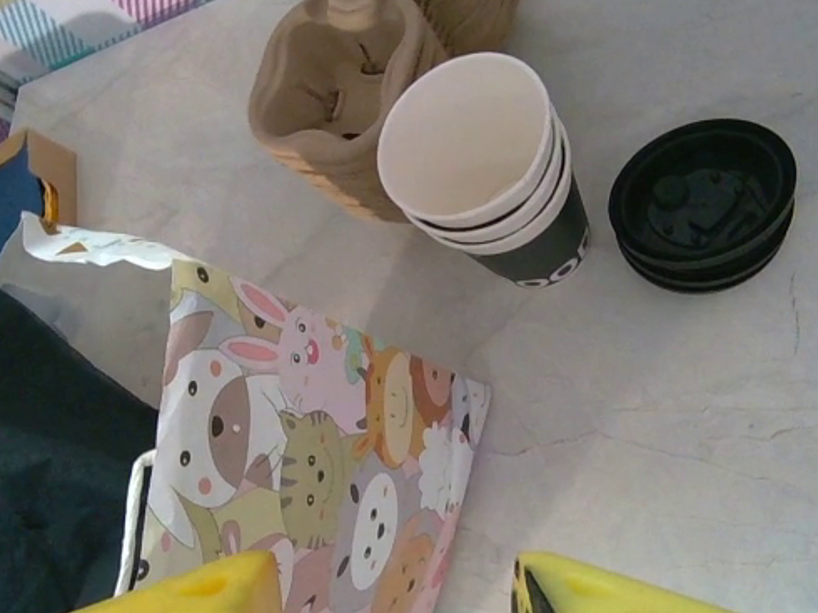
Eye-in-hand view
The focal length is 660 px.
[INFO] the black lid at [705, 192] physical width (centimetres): 8.9
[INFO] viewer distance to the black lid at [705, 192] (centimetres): 35.9
